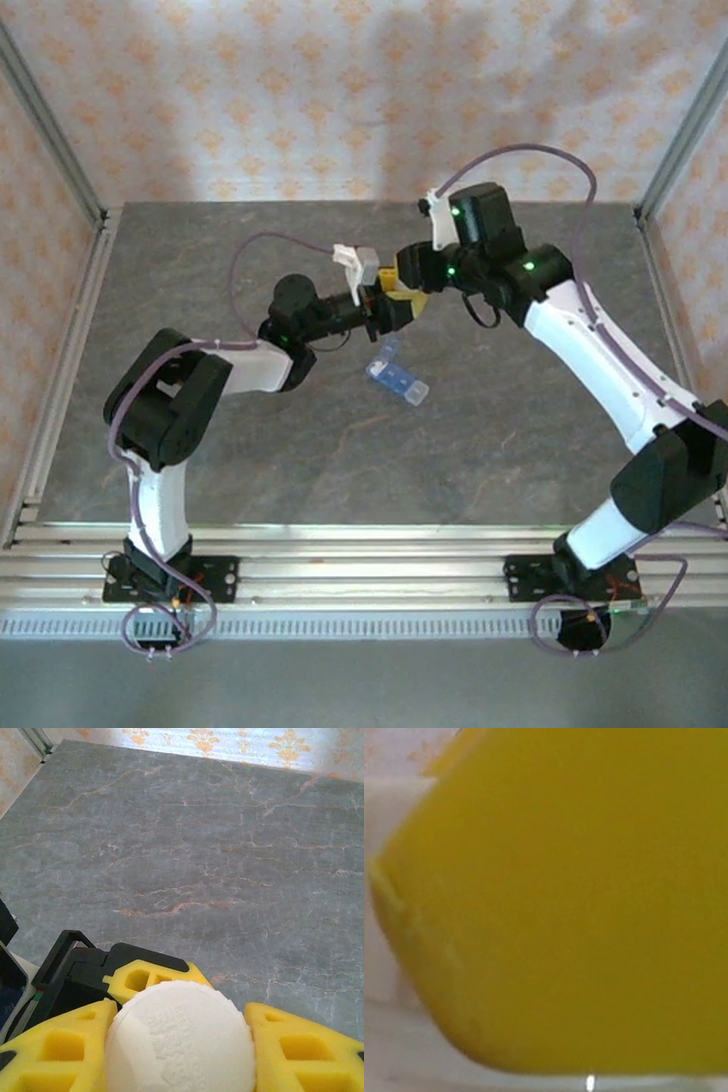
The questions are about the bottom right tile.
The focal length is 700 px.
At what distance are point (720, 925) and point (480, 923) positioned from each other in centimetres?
1.6

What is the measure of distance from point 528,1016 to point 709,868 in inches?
0.62

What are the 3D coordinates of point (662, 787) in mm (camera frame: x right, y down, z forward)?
(7, -7, 44)

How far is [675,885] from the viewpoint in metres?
0.045

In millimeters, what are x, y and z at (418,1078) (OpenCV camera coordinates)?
(-10, 14, 56)

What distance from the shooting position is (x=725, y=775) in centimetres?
4.3

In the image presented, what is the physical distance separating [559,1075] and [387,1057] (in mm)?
15

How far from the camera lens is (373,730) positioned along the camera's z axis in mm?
639

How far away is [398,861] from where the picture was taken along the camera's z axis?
2.00 inches

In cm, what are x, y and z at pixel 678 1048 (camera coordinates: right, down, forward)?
(0.9, 0.9, 4.7)

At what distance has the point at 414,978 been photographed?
0.173 feet

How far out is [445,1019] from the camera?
0.171 ft

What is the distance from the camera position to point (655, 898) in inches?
1.81

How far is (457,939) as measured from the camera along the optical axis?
50 mm

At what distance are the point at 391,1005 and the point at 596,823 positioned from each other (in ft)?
0.072

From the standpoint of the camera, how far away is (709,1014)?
0.152 feet
